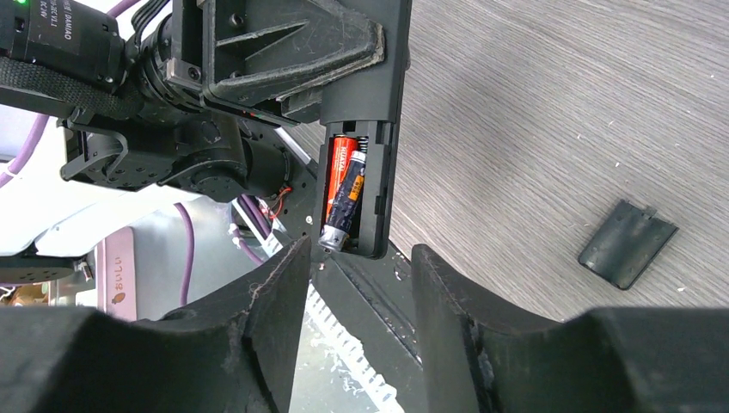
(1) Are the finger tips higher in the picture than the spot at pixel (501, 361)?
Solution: Yes.
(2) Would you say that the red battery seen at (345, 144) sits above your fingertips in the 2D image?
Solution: Yes.
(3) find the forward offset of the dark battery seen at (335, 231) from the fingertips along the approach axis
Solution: ~0.3 inches.
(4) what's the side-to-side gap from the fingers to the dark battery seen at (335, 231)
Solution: Left 0.4 inches.
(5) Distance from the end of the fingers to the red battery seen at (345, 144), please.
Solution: ~1.8 inches.
